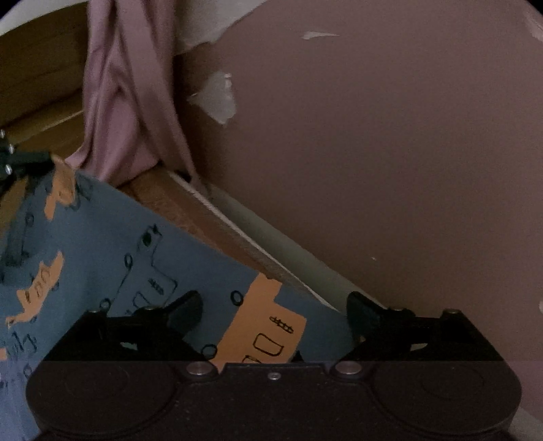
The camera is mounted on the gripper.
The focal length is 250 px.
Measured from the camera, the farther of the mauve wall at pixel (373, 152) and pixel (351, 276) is pixel (351, 276).
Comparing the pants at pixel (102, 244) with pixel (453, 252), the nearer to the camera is pixel (453, 252).
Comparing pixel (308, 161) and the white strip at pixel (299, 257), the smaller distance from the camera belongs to pixel (308, 161).
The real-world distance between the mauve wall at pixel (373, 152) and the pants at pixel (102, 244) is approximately 21.3 centimeters.
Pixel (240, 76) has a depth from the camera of 20.5 centimeters.
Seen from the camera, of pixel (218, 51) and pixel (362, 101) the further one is pixel (218, 51).
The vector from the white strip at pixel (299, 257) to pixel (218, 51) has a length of 22.9 centimeters.
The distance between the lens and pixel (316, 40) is 13.5 centimeters.
